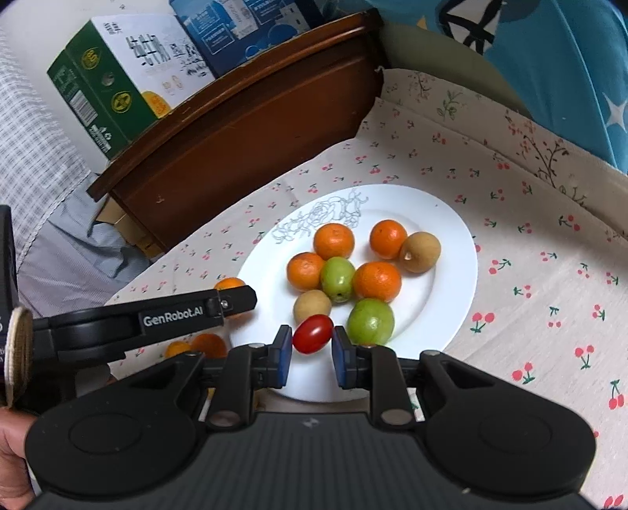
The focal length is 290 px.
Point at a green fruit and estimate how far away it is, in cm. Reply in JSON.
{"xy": [369, 322], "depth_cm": 16.8}
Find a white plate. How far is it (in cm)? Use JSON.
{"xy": [451, 243], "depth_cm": 19.7}
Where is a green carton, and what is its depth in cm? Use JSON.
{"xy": [117, 79], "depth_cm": 26.3}
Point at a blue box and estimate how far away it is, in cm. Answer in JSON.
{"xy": [243, 31], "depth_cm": 43.0}
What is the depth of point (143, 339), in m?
0.100
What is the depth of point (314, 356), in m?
0.195
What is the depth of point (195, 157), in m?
0.377
